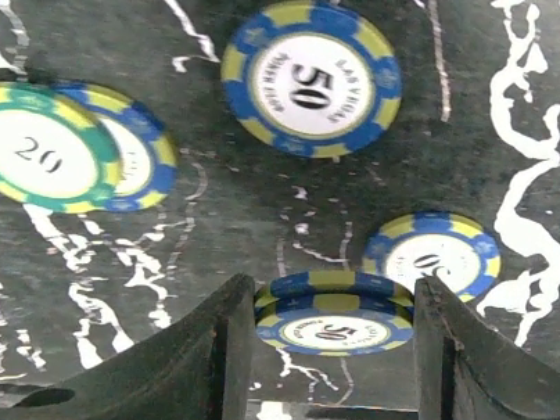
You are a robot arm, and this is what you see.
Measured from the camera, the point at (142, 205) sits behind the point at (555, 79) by 4.3 centimetres.
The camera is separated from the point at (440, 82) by 13.3 centimetres.
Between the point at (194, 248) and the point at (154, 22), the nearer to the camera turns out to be the point at (154, 22).
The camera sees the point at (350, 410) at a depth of 25.0 centimetres.
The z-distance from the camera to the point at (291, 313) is 14.2 centimetres.
